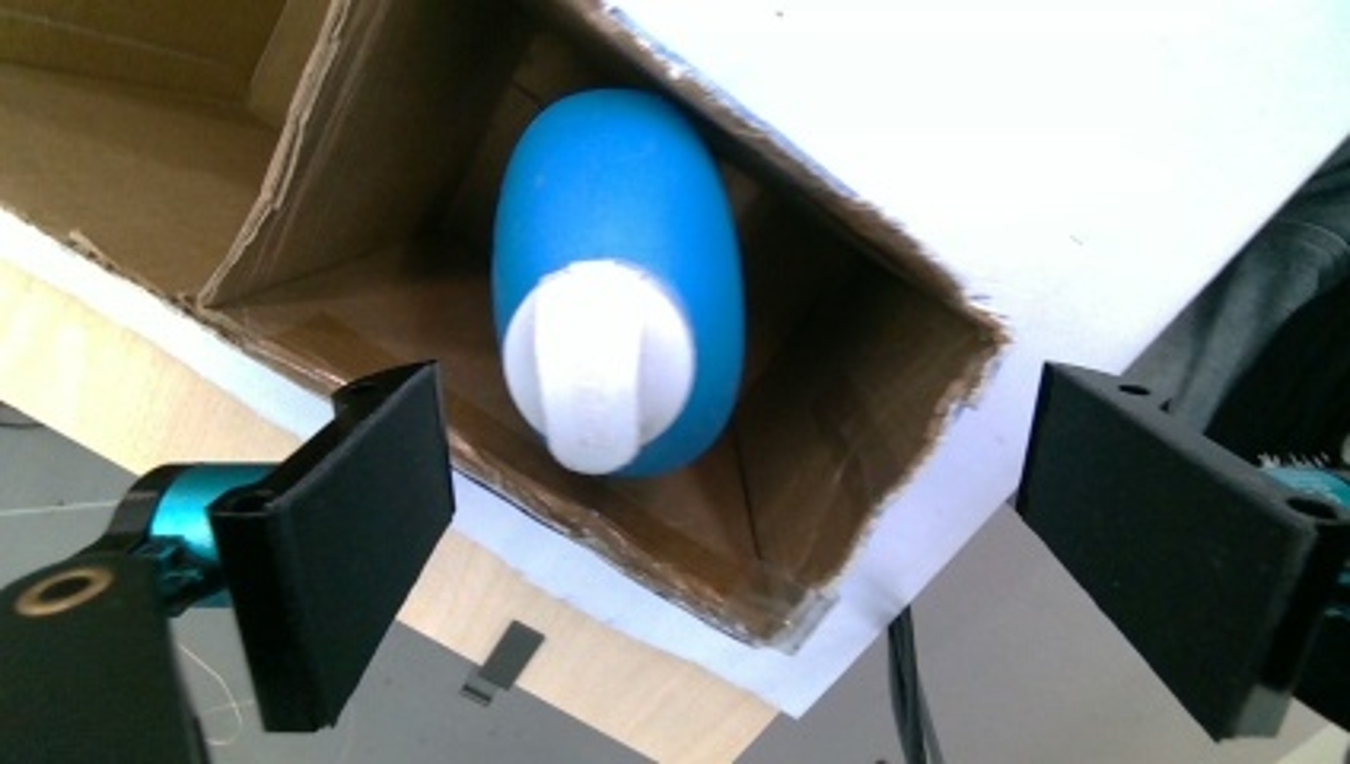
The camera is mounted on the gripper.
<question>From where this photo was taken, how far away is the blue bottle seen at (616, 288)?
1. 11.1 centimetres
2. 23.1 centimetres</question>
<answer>1</answer>
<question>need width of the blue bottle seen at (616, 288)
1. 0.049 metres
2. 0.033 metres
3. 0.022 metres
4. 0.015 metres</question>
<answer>1</answer>
